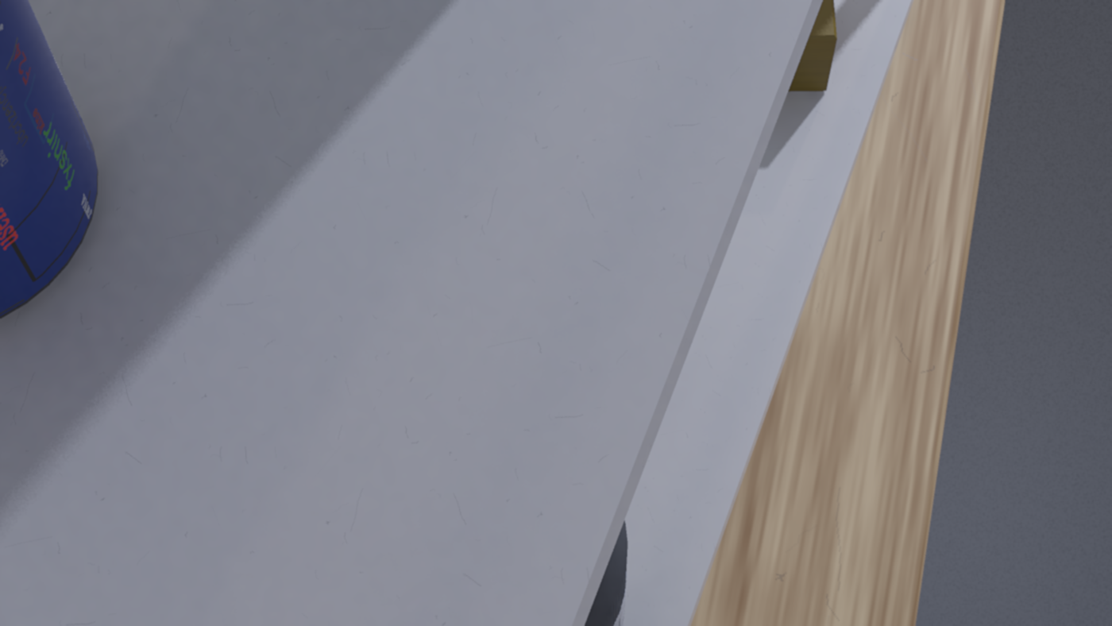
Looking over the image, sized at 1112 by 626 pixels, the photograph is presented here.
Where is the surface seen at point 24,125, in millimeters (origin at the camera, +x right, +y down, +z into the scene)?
(-79, -28, 285)

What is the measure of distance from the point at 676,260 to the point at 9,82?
11.1 cm

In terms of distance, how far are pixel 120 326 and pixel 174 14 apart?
62mm

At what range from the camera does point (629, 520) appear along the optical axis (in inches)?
24.43

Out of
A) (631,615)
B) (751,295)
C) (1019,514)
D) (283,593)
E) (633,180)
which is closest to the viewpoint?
(283,593)

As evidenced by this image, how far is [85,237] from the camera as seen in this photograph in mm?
323

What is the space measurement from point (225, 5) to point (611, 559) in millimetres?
180

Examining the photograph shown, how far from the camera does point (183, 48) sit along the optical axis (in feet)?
1.115

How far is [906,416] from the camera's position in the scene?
0.653 meters

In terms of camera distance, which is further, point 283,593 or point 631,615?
point 631,615

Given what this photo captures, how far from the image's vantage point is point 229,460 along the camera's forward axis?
1.002ft

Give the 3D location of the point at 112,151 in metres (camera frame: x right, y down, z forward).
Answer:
(-0.076, -0.028, 0.331)

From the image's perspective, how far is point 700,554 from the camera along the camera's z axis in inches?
24.22

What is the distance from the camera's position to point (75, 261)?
321mm

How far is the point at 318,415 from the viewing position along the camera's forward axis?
1.012 feet

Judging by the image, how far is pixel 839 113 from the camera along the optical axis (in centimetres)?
68.7

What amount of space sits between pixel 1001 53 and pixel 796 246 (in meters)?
1.177

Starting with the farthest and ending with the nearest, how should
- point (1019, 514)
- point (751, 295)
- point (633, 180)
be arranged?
point (1019, 514)
point (751, 295)
point (633, 180)

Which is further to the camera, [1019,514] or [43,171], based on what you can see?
[1019,514]

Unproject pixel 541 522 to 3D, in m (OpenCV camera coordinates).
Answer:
(-0.002, 0.033, 0.300)

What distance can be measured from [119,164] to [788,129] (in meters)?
0.390

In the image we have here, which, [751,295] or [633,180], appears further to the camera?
[751,295]
